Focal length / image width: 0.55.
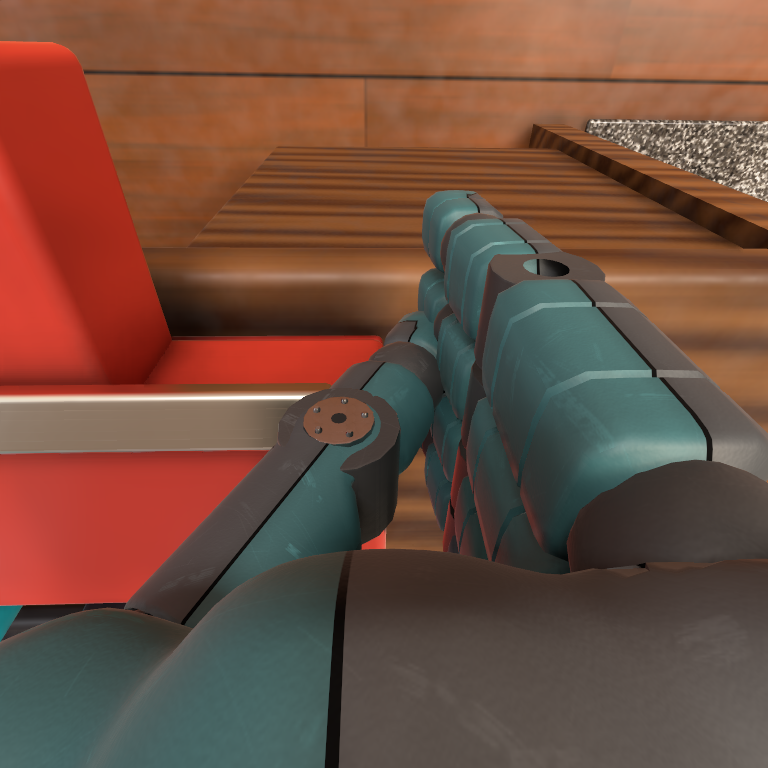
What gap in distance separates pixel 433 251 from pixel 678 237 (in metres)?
0.357

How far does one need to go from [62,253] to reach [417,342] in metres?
0.113

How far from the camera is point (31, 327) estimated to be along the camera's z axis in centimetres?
13.6

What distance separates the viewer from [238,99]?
0.793 meters

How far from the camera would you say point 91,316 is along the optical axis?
14.5cm

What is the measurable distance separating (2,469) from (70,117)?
135 millimetres

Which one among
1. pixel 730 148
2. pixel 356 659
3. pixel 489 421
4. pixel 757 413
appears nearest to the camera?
pixel 356 659

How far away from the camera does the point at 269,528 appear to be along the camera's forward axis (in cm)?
8.6

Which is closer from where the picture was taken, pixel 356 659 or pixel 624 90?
pixel 356 659

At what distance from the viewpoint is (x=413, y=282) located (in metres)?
0.229

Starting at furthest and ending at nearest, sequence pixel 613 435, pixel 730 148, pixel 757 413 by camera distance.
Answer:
pixel 730 148 > pixel 757 413 > pixel 613 435

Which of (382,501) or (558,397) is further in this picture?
(382,501)

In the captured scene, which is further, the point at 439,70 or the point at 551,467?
the point at 439,70

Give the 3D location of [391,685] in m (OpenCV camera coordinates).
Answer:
(0.000, 0.018, 0.026)

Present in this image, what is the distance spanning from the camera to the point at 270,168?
0.585 metres

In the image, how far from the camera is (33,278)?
12.7 centimetres

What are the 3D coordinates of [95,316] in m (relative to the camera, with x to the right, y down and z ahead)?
(-0.097, -0.023, 0.147)

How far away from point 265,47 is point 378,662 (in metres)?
0.957

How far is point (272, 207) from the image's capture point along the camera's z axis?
44.4cm

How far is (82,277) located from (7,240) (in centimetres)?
2.2

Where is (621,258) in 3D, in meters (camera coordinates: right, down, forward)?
(0.131, -0.069, 0.241)

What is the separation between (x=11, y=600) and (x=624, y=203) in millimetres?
608

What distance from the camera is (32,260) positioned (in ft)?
0.407
